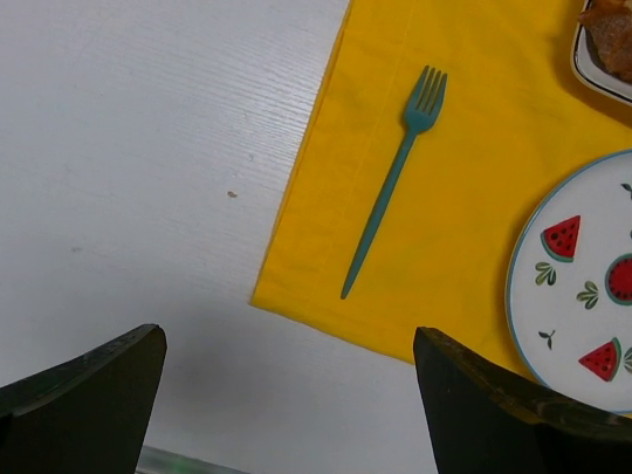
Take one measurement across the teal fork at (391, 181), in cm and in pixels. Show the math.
Actual size ≈ 17.7 cm
Opposite edges: (341, 298), (439, 71)
Apparent size = √((439 - 341)² + (298 - 71)²) = 247 px
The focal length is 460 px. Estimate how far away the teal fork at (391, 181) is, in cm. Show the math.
Distance = focal length · actual size / apparent size = 460 · 17.7 / 247 = 33.0 cm
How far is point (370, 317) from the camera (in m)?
0.353
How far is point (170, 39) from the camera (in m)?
0.312
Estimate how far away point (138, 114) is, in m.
0.318
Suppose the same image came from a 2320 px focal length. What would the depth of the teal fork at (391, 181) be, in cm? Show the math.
Distance = focal length · actual size / apparent size = 2320 · 17.7 / 247 = 166.3 cm
